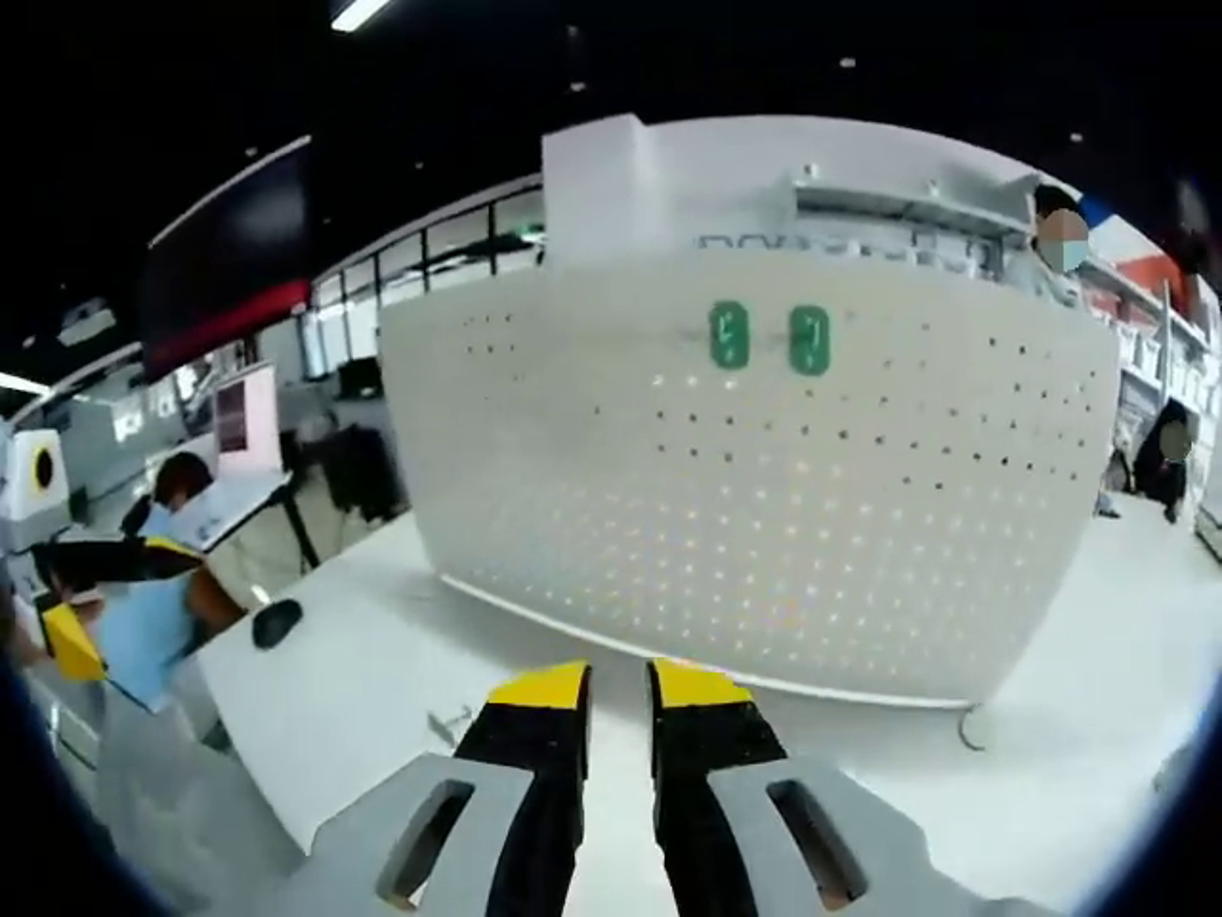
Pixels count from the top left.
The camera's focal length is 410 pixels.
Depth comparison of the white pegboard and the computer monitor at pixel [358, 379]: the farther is the computer monitor.
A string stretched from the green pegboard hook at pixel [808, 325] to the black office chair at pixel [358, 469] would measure 2.888 m.
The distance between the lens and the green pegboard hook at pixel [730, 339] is 0.245 m.
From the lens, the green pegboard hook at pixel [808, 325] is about 0.219 m away.
